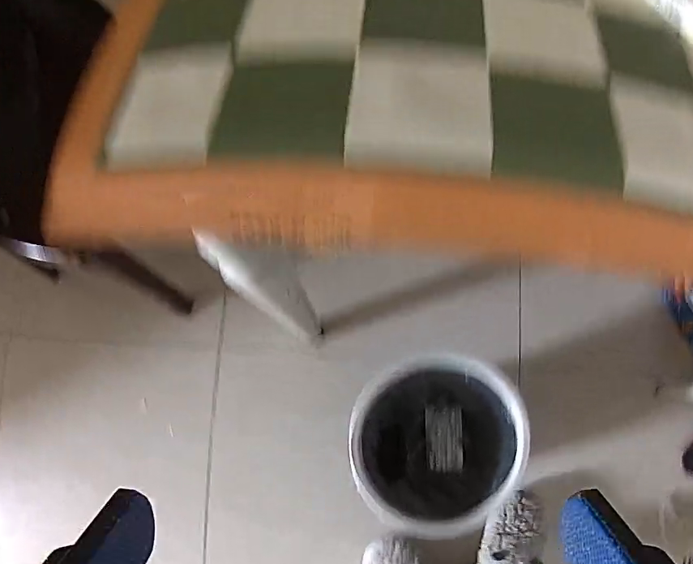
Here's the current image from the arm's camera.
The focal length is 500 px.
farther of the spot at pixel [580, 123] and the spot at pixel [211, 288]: The spot at pixel [211, 288].
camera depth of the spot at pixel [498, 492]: 24.5 in.
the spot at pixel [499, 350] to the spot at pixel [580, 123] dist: 29.5 in.
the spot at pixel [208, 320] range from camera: 39.7 in.
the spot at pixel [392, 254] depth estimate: 40.1 in.
